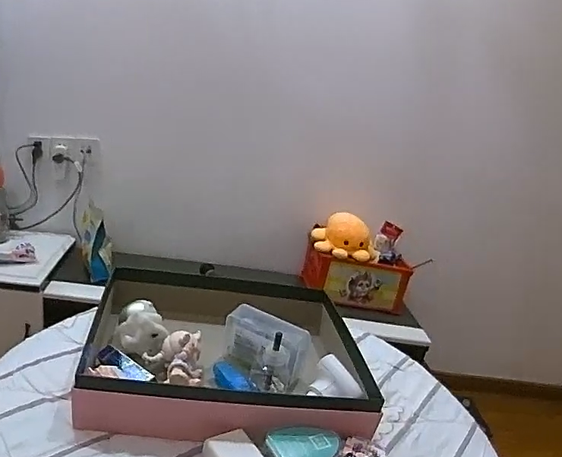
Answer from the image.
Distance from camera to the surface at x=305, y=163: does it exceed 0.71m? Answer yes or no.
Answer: yes
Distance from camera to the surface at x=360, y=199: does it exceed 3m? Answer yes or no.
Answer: no
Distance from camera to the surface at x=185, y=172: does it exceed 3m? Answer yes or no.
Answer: no
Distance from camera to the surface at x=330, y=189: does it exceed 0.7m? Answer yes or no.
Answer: yes
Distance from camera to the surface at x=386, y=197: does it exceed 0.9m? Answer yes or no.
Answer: yes
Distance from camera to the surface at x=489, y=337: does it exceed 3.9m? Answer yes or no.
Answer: no
